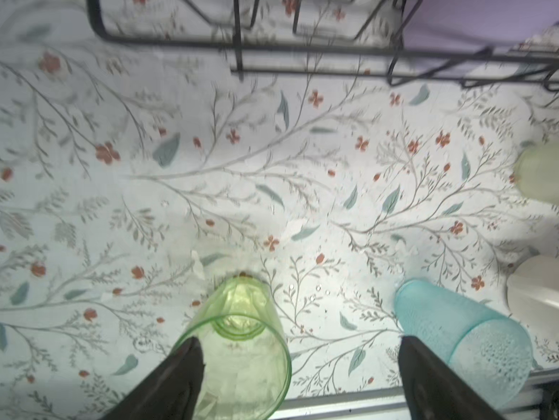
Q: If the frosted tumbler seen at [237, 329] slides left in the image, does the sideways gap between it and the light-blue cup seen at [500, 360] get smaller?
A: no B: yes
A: A
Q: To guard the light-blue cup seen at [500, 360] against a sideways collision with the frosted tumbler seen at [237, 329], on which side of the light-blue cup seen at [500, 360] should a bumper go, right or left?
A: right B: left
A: B
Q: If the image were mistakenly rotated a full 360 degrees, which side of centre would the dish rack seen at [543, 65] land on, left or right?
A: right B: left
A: A
